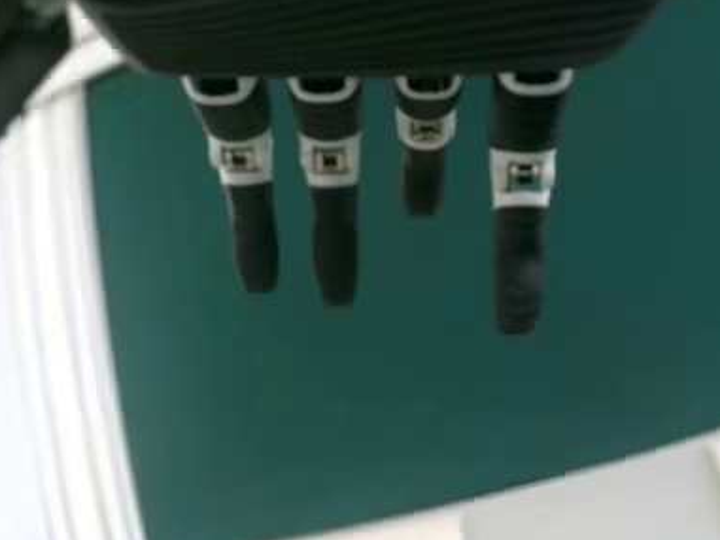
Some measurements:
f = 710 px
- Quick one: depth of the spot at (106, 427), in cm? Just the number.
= 62.3
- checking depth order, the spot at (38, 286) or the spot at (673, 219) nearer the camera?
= spot at (673, 219)
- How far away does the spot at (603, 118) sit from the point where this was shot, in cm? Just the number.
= 53.6
